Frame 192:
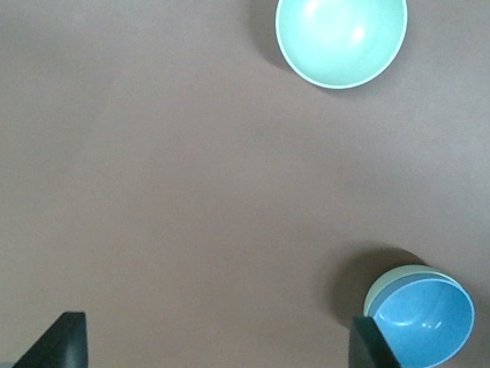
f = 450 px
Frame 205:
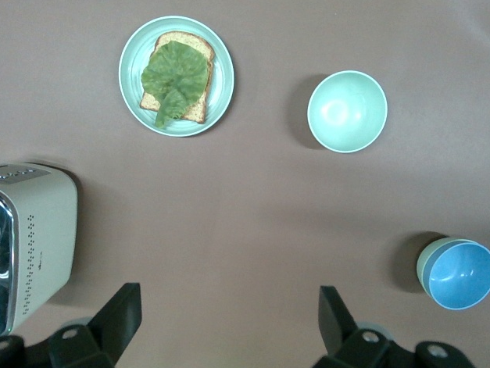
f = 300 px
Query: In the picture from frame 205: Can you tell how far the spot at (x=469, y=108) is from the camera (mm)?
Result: Approximately 557 millimetres.
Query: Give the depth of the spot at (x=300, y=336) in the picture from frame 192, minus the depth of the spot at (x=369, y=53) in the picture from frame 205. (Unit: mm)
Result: 98 millimetres.
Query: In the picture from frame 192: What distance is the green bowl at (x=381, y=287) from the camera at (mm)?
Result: Approximately 555 millimetres.
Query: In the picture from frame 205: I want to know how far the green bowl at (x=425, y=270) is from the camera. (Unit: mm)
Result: Approximately 560 millimetres.
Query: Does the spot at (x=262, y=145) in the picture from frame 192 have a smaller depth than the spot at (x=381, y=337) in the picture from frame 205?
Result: No.
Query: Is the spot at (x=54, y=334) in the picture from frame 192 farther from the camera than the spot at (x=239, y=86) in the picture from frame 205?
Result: No.
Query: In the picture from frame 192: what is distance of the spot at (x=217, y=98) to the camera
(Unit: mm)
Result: Approximately 529 millimetres.
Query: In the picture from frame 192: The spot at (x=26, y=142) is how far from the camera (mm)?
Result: Approximately 543 millimetres.
